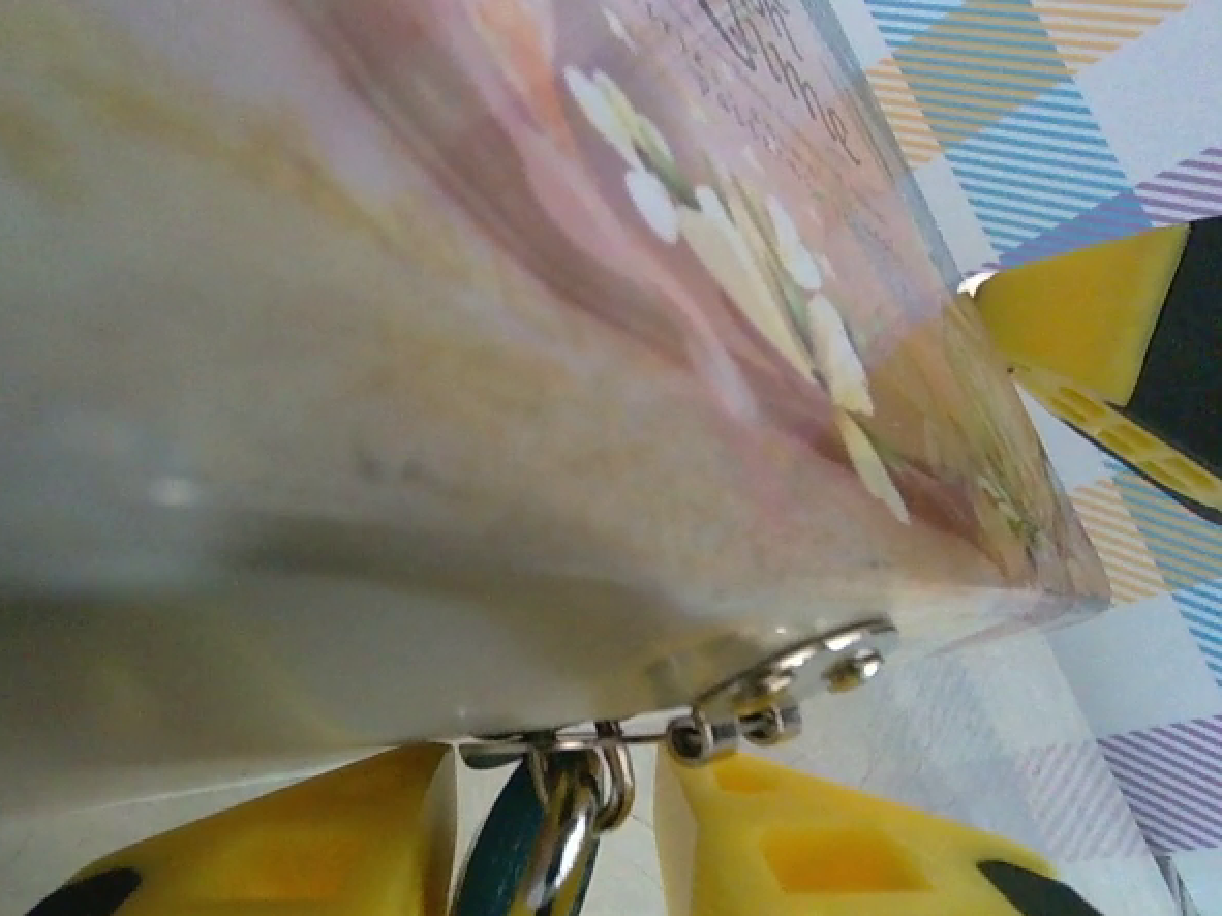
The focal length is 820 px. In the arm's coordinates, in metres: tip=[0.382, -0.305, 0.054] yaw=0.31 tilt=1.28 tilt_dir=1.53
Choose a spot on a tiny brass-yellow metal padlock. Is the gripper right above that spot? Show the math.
Tiny brass-yellow metal padlock: at (557, 865)
Going straight down, the gripper lands at: (555, 781)
Gap right in the image ~ -0.004 m
Gap up in the image ~ -0.010 m
Image right, in the arm's axes = (cos(yaw), sin(yaw)) = (cos(0.31), sin(0.31)) = (0.952, 0.305)
Image up, in the arm's axes = (-sin(yaw), cos(yaw)) = (-0.305, 0.952)
Move = gap right * image right + gap up * image up = -0.004 * (0.952, 0.305) + (-0.010) * (-0.305, 0.952) = (-0.001, -0.011) m
Target = tip + move = (0.382, -0.305) + (-0.001, -0.011) = (0.381, -0.316) m
Distance to move = sqrt((-0.001)**2 + (-0.011)**2) = 0.011 m
Lined up (within 0.02 m)? 0.011 < 0.02, so yes
